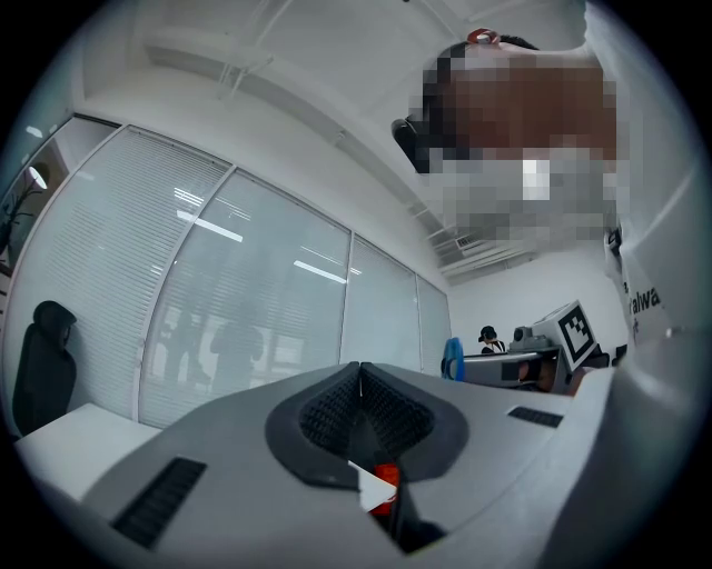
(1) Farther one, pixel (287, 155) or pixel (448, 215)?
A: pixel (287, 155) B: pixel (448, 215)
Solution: B: pixel (448, 215)
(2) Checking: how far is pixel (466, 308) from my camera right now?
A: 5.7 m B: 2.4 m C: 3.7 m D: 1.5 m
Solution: B: 2.4 m
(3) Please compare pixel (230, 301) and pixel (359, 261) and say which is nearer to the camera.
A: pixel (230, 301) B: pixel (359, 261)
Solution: A: pixel (230, 301)
